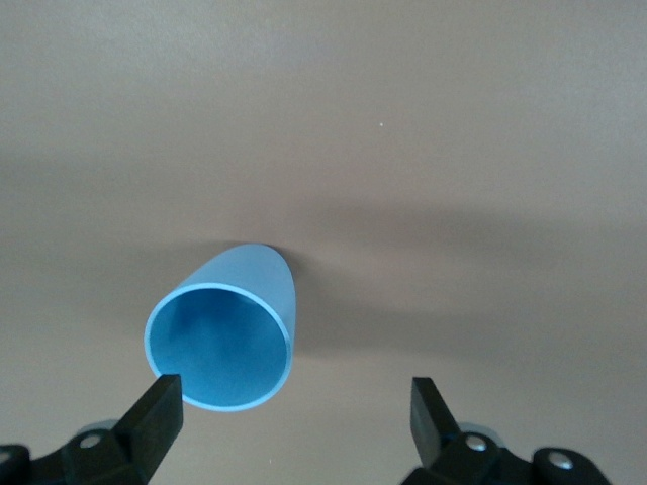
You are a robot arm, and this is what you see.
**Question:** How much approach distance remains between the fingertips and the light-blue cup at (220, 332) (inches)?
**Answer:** Around 4.0in forward.

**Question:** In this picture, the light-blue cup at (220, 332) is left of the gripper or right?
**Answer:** The light-blue cup at (220, 332)? left.

